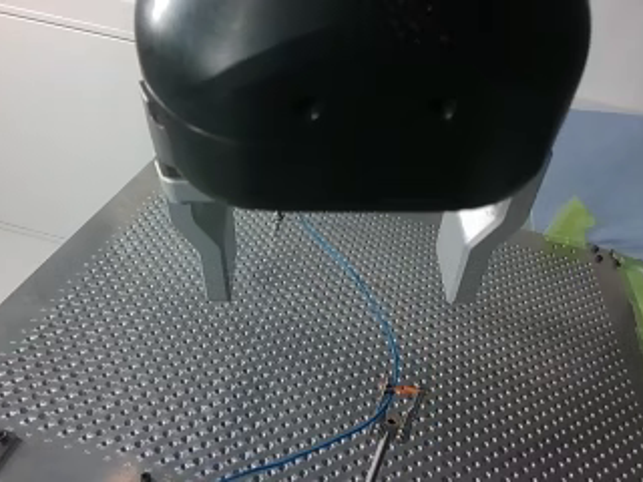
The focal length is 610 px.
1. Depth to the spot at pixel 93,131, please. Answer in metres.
1.675 meters
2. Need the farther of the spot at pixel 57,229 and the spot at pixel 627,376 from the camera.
The spot at pixel 57,229
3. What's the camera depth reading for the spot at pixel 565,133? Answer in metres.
1.364 meters
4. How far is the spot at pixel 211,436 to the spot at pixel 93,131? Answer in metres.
1.292 meters
